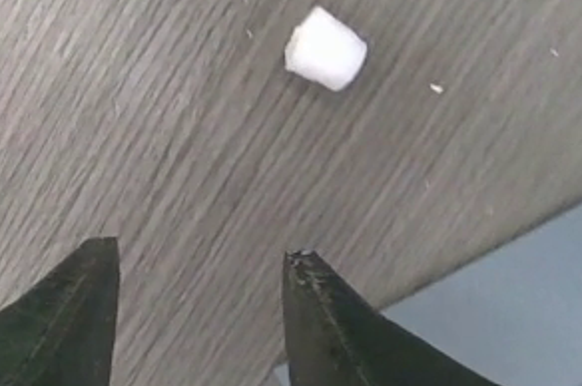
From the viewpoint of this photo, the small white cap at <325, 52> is 18.3 cm away.
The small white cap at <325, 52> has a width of 1.8 cm.
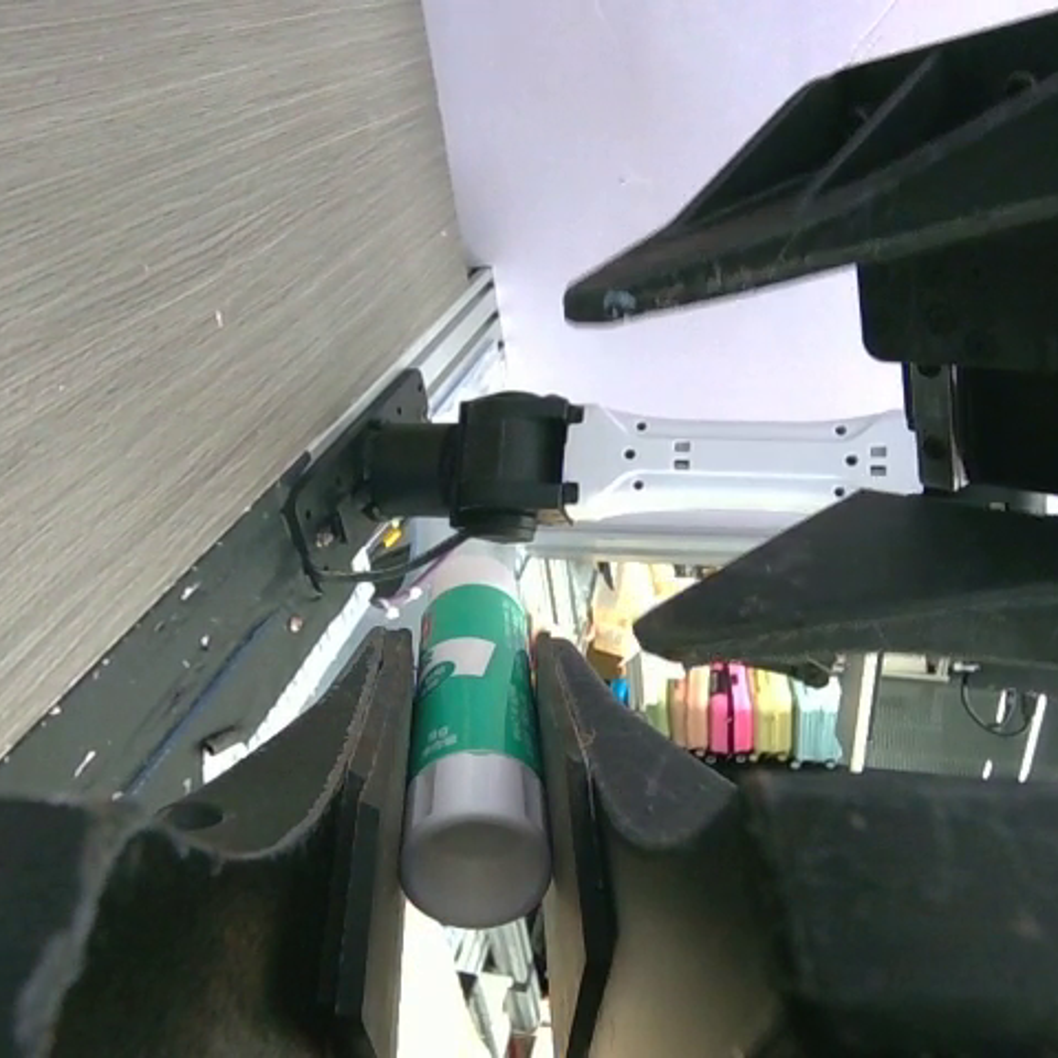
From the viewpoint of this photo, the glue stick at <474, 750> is 11.1 cm away.
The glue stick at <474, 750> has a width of 1.6 cm.
